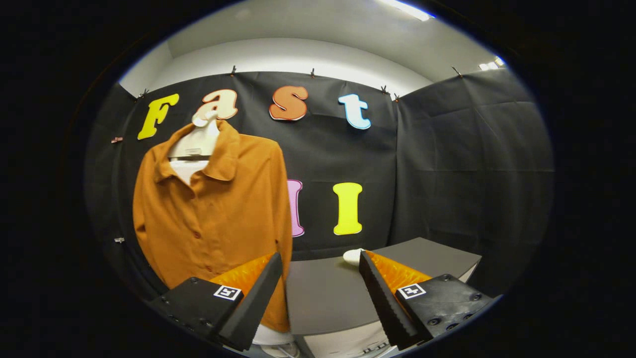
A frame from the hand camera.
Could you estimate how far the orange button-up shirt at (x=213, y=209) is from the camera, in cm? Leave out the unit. 26.4
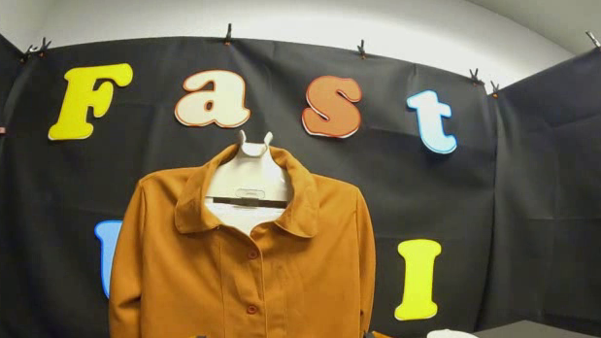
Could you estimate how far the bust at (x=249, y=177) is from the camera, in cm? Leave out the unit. 50.6
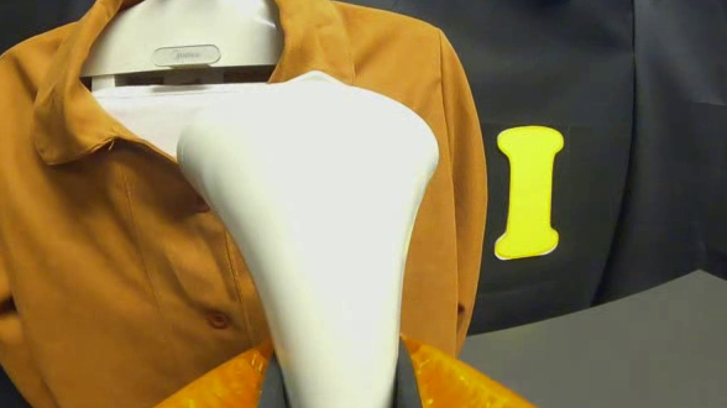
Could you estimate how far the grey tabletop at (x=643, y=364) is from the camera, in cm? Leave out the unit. 34.1
